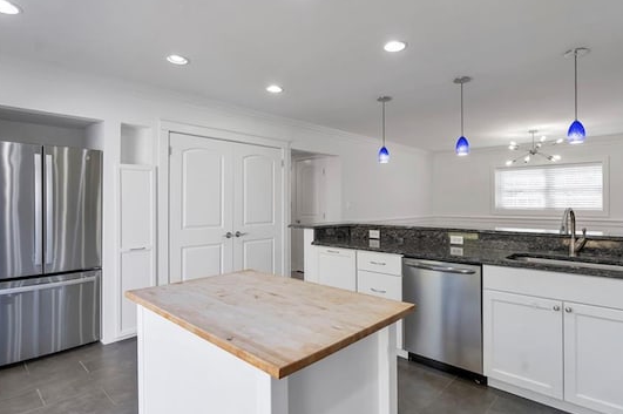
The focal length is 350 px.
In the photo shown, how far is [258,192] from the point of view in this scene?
14.4 ft

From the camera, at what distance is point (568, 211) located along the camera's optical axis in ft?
8.45

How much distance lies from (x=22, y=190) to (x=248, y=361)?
287 cm

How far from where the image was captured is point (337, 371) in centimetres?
125

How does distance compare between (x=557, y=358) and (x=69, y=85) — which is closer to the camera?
(x=557, y=358)

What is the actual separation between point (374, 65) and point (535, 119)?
3.05 meters

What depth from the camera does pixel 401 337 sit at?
2.86 meters

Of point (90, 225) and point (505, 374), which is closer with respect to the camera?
point (505, 374)

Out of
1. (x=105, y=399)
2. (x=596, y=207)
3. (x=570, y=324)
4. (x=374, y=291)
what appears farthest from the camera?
(x=596, y=207)

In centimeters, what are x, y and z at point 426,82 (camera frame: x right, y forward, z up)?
(110, 321, 118)

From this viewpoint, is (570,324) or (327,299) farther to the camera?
(570,324)

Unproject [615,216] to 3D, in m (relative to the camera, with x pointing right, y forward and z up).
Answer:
(5.30, 5.77, -0.16)

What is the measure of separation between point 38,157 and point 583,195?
311 inches

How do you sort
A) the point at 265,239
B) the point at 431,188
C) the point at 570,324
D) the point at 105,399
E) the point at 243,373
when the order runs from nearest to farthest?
1. the point at 243,373
2. the point at 570,324
3. the point at 105,399
4. the point at 265,239
5. the point at 431,188

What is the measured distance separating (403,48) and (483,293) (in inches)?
72.8

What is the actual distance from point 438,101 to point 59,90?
12.0 ft

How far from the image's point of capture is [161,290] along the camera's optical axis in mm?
1735

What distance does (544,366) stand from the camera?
2097 millimetres

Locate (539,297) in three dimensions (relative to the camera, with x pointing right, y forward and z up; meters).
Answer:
(1.42, 2.10, -0.56)

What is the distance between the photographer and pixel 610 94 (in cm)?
347

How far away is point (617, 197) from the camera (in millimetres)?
5732

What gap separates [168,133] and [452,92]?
116 inches

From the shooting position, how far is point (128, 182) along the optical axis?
335cm
